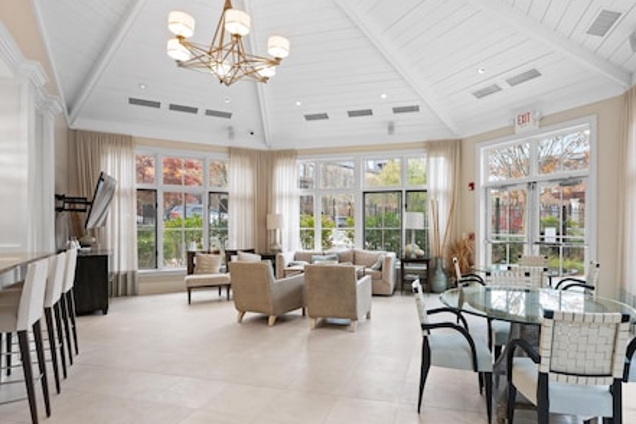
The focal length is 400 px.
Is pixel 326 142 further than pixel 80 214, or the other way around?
pixel 326 142

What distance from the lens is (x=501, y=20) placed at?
453 centimetres

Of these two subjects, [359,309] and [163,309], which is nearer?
[359,309]

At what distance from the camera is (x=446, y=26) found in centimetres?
510

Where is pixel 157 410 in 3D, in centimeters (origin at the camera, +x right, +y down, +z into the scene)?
(-109, 137, 276)

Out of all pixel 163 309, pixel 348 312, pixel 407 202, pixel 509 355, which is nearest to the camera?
pixel 509 355

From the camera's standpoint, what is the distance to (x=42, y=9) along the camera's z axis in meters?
5.02

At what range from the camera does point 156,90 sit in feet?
23.4

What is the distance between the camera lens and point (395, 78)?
21.7 feet

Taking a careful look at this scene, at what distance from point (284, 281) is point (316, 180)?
377 centimetres

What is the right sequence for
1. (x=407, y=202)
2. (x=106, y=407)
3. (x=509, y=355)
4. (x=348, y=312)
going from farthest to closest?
(x=407, y=202), (x=348, y=312), (x=106, y=407), (x=509, y=355)

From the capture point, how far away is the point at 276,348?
13.5ft

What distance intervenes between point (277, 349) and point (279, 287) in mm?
1157

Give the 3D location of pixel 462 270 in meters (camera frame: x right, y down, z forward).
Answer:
(2.63, 1.07, 7.01)

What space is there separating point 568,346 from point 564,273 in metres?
4.20

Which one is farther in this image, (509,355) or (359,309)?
(359,309)

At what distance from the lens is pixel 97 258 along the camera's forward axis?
583cm

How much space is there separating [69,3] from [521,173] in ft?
21.5

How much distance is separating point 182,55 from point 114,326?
339cm

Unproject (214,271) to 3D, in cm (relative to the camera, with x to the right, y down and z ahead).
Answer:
(-186, 110, 734)

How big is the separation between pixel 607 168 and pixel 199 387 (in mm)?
5255

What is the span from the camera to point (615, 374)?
5.92 feet

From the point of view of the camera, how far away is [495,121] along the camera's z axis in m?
6.57
